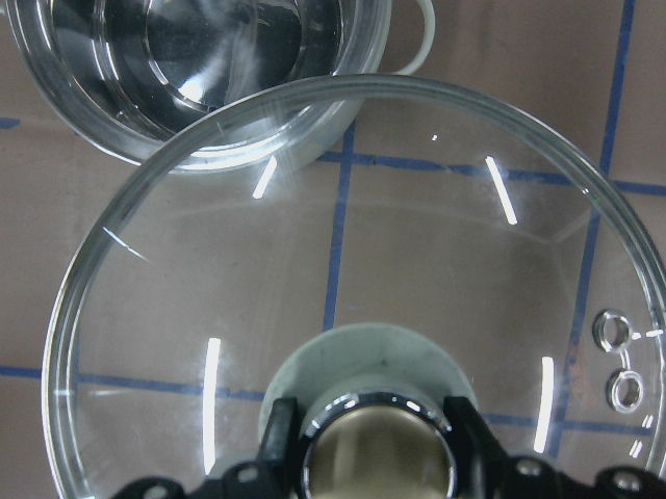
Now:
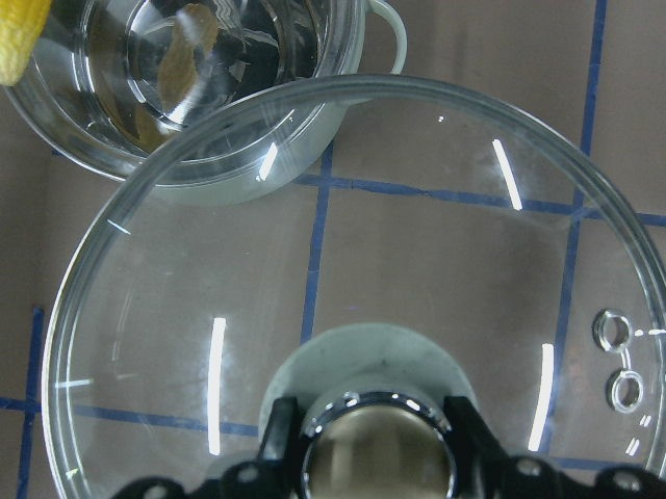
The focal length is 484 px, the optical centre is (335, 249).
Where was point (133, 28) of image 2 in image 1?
[151, 6]
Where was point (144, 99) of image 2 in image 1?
[166, 80]
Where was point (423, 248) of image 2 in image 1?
[444, 224]
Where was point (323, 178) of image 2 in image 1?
[345, 154]
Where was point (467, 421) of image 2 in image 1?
on the gripper
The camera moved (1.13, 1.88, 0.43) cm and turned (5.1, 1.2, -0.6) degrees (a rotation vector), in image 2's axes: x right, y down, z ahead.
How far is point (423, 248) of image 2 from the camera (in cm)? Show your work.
In image 1: (444, 224)
Lens distortion: small
With the camera's turn undone = (444, 224) rotated by (-5.1, -1.2, 0.6) degrees = (433, 268)
Disparity in y = 268 - 248 = 20 px
Pixels from centre = 268 - 249 = 19 px
Depth = (focal length * move down - pixels from centre * move ahead) / disparity = (484 * 1.88 - 19 * 0.43) / 20 = (909.92 - 8.17) / 20 = 901.75 / 20 = 45.1 cm
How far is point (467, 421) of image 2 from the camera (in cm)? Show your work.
In image 1: it moves with the camera, so can't triangulate
Depth ≈ 13.6 cm
